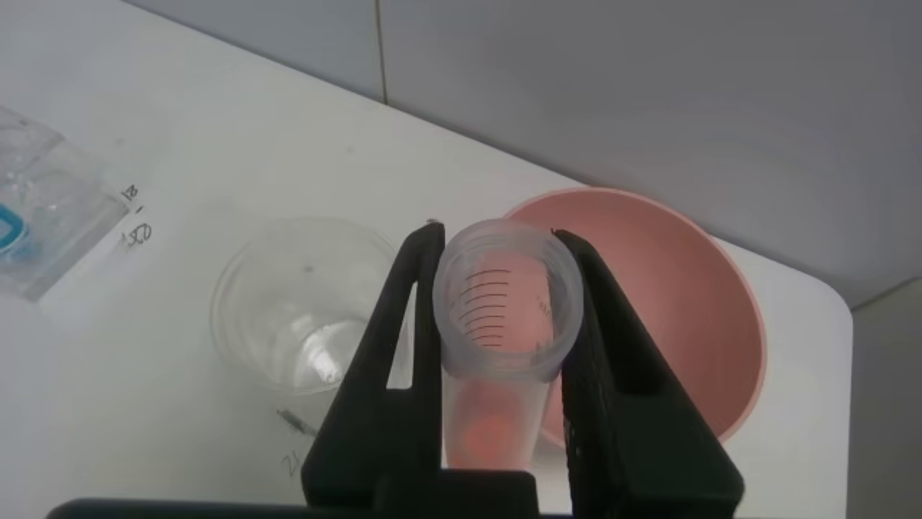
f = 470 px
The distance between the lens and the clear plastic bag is 29.7 cm.
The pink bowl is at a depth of 27.0 cm.
